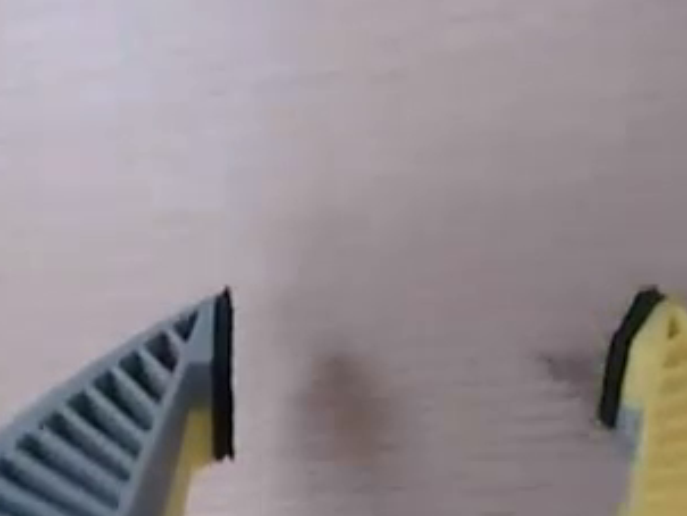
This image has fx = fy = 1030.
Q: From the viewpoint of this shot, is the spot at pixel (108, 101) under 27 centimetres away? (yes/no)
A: Yes.
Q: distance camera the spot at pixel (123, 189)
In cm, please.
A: Roughly 15.4 centimetres from the viewpoint.
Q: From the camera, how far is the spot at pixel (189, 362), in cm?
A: I'd say 11.1 centimetres.
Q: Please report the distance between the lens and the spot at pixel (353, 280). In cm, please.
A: I'd estimate 14.6 centimetres.
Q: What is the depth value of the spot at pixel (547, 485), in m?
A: Somewhere near 0.141 metres.
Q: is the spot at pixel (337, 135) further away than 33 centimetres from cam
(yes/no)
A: No.
